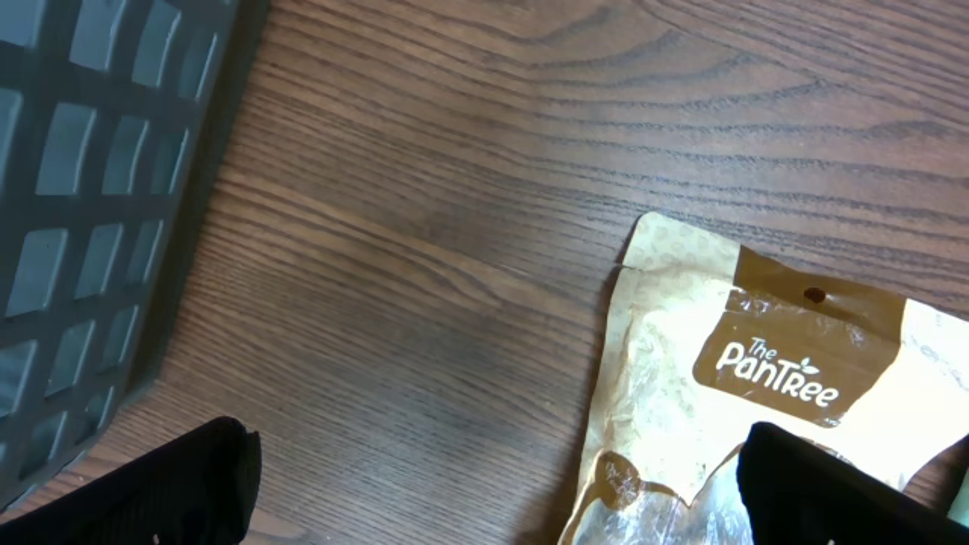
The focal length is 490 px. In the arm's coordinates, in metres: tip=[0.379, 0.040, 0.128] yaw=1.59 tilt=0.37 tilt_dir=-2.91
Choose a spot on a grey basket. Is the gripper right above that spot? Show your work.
Grey basket: at (91, 197)
Spot straight below the gripper: (509, 317)
Offset right in the image ≈ -0.128 m
Offset up in the image ≈ 0.050 m
Image right, in the arm's axes = (cos(yaw), sin(yaw)) = (cos(1.59), sin(1.59)) = (-0.019, 1.000)
Image up, in the arm's axes = (-sin(yaw), cos(yaw)) = (-1.000, -0.019)
Move = offset right · image right + offset up · image up = -0.128 · (-0.019, 1.000) + 0.050 · (-1.000, -0.019) = (-0.048, -0.129) m
New position = tip + move = (0.379, 0.040) + (-0.048, -0.129) = (0.331, -0.089) m
Distance to move = √((-0.048)² + (-0.129)²) = 0.138 m
Lined up (within 0.02 m)? 0.138 ≥ 0.02, so no
